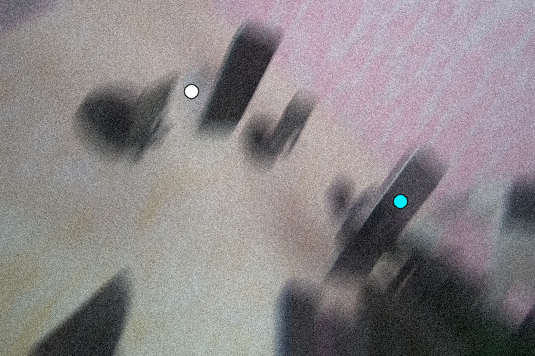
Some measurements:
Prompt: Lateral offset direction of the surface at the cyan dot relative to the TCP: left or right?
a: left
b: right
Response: b: right

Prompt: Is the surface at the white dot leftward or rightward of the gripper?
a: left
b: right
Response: a: left

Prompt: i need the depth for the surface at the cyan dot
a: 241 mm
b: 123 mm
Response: a: 241 mm

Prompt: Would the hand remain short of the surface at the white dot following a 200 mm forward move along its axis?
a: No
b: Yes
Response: b: Yes

